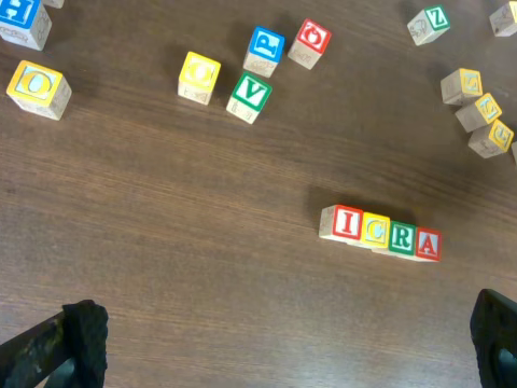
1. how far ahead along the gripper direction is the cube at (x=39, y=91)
20.3 cm
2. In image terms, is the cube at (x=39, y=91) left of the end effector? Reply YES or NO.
YES
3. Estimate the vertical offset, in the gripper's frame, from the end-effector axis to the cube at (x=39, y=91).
up by 2.6 cm
